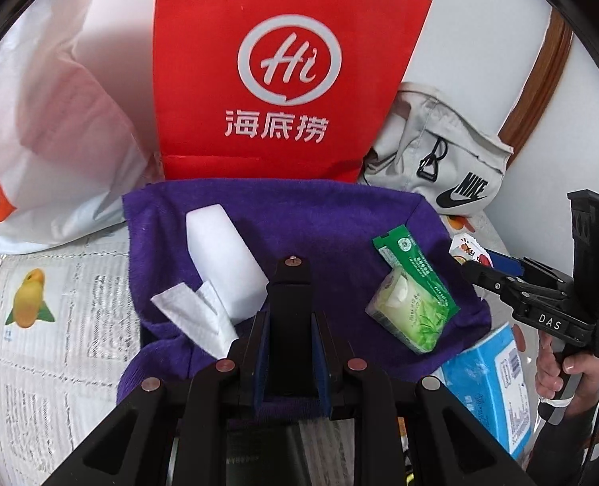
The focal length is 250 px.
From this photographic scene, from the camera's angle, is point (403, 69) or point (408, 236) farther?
point (408, 236)

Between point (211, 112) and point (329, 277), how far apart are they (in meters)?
0.186

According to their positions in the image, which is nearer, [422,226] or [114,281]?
[114,281]

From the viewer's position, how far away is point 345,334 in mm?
196

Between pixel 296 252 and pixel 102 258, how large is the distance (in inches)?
7.58

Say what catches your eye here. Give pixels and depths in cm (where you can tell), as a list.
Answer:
- small pale green tissue pack (407, 314): 19.7 cm
- purple towel (313, 227): 26.0 cm
- red paper bag (281, 76): 16.8 cm
- tablecloth (55, 299)
- crinkled white plastic bag (51, 112)
- green sachet (411, 271)

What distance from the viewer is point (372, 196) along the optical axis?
28.5cm

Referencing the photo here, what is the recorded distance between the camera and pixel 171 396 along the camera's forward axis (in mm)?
61

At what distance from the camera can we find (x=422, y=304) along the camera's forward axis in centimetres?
20.6

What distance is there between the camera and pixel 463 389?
0.165m

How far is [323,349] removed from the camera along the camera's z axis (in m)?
0.087

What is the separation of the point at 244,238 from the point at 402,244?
178mm

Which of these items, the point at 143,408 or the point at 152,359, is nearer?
the point at 143,408

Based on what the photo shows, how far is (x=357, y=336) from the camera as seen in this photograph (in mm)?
198

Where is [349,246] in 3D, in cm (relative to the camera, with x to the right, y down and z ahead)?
(5.4, 0.4, 25.8)

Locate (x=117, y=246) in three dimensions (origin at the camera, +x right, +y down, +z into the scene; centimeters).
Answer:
(-17.5, 0.1, 18.8)

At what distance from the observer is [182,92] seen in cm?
15.9

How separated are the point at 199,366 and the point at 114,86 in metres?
0.264
